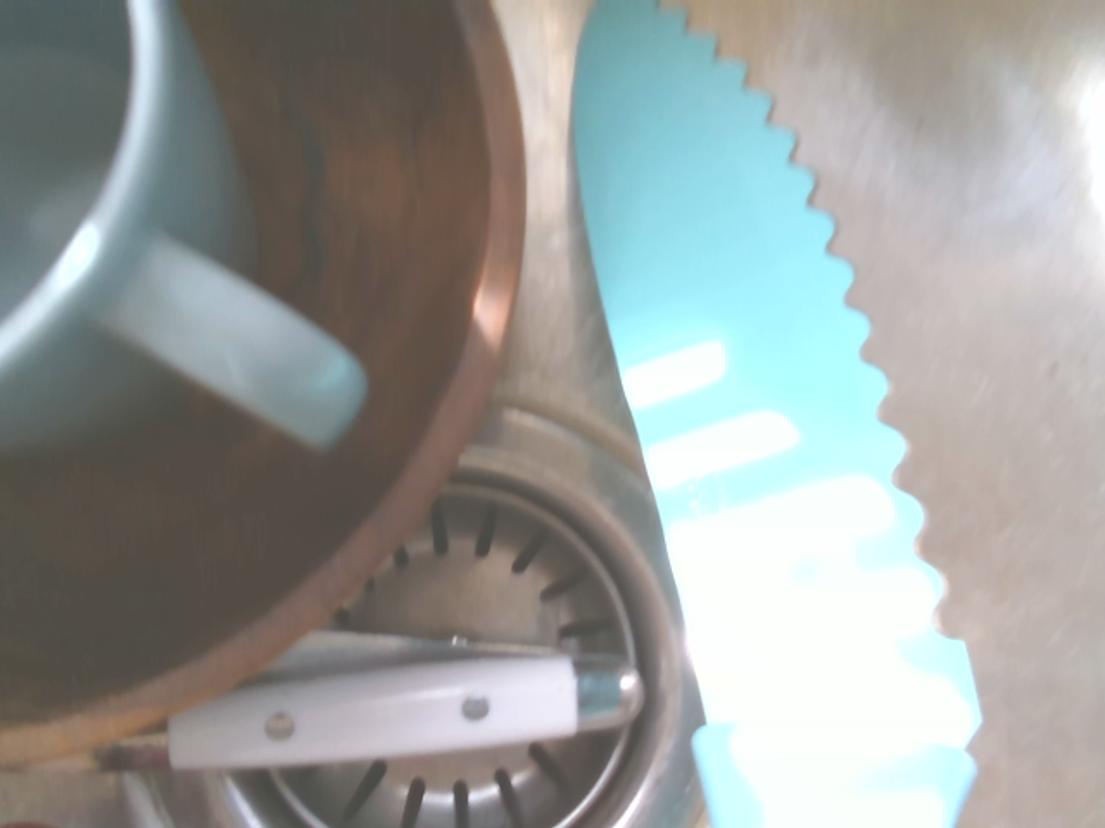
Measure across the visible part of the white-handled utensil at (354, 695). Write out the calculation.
True span ≈ 2.5 cm
Endpoints: (350, 636), (360, 760)
Span in the image = √((360 - 350)² + (760 - 636)²) = 124 px
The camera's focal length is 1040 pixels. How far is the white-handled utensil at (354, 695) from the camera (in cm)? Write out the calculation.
Depth = focal length · true span / span in the image = 1040 · 2.5 / 124 = 21.0 cm
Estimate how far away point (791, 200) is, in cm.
21.6
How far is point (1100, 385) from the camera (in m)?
0.214
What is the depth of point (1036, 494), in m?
0.212
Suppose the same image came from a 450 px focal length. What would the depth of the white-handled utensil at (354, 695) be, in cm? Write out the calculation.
Depth = focal length · true span / span in the image = 450 · 2.5 / 124 = 9.1 cm
